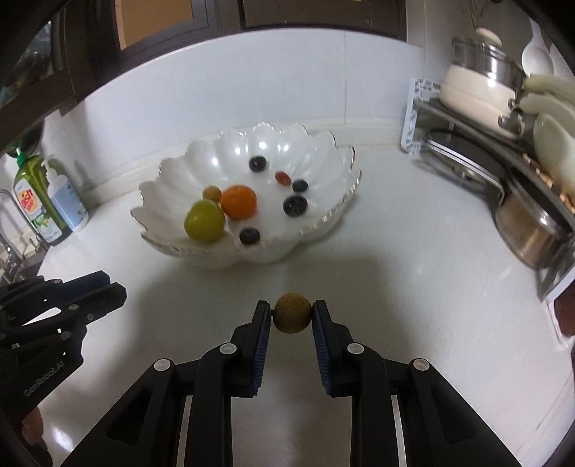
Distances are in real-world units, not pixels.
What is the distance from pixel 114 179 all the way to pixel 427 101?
2.120 feet

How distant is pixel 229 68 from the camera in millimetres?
272

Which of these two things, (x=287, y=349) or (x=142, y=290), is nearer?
(x=287, y=349)

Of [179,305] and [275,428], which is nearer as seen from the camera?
[275,428]

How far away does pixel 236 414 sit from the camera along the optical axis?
0.137m

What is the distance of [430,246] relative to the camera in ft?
0.766

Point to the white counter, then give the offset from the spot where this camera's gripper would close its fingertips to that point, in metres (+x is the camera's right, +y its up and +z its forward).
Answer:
[395,287], offset (0.105, -0.005, 0.074)

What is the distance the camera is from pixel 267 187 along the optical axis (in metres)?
0.315

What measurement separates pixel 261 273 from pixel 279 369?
100mm

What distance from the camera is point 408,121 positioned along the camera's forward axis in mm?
326

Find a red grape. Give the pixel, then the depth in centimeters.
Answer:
(282, 177), 30.6 centimeters

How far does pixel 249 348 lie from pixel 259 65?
400mm

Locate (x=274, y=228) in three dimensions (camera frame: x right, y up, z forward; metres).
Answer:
(-0.019, 0.021, 0.254)

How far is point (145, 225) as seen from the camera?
203mm

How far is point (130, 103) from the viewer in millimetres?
261

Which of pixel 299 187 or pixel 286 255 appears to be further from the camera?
pixel 299 187

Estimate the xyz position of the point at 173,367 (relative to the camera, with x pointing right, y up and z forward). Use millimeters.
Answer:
(-42, -43, 63)

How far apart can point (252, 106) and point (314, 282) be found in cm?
32.5

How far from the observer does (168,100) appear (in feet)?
0.932
